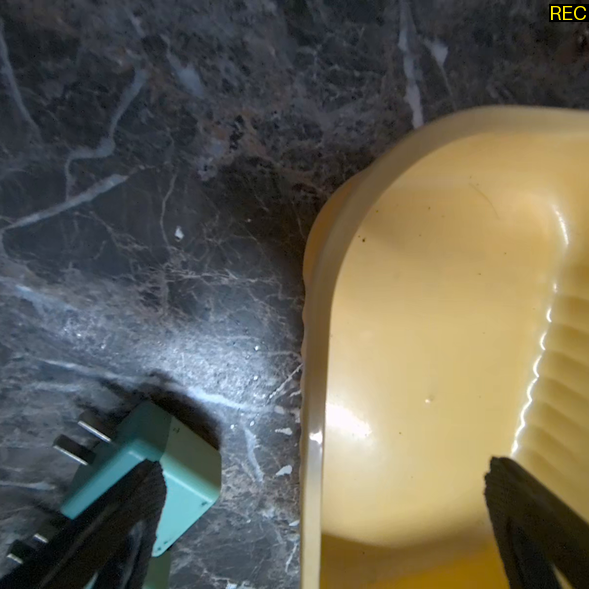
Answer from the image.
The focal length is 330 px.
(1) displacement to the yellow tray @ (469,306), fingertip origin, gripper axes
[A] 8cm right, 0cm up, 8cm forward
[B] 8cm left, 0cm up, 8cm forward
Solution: A
